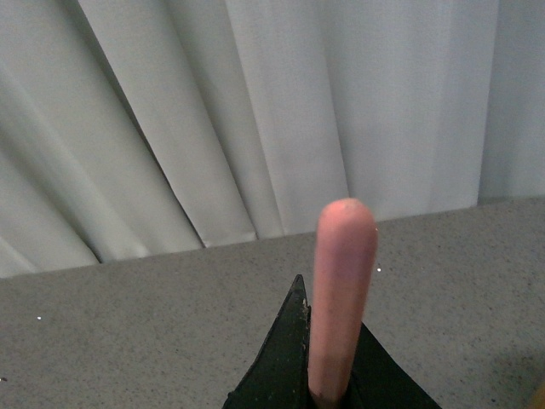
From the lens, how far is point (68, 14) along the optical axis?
323mm

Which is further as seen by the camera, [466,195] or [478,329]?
[466,195]

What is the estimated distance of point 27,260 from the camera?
55.8cm

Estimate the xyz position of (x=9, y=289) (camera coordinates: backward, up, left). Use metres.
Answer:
(-0.559, -0.134, 0.438)

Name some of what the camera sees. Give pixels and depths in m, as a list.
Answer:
- chopstick (341, 290): 0.055 m

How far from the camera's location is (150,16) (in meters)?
0.311

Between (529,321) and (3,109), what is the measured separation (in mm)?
619

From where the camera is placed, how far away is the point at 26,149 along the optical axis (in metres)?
0.448

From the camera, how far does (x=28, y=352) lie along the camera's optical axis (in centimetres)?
44.9

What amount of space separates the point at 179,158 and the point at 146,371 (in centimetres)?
24.9

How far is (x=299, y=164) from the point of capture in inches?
15.95

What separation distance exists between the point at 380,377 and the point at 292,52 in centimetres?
31.3

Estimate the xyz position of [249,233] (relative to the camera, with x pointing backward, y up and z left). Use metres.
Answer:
(-0.501, -0.036, 0.033)

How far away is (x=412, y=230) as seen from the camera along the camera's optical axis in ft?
1.459

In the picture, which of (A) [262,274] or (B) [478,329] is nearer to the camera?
(B) [478,329]

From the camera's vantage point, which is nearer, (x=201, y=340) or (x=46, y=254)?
(x=201, y=340)

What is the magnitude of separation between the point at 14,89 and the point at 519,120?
58.5 centimetres

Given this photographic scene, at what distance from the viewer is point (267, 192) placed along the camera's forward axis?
0.460 metres
